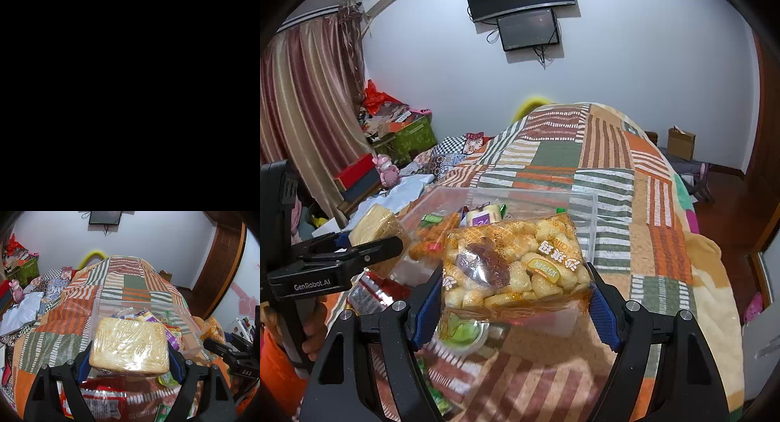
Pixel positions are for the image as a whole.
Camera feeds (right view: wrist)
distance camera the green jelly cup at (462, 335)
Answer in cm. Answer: 15.5 cm
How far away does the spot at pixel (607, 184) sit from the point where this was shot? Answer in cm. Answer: 35.0 cm
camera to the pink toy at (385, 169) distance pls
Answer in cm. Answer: 93.5 cm
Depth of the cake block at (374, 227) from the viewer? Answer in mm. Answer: 147 mm
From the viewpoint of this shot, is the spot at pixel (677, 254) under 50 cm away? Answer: Yes
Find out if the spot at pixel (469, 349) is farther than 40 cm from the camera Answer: No
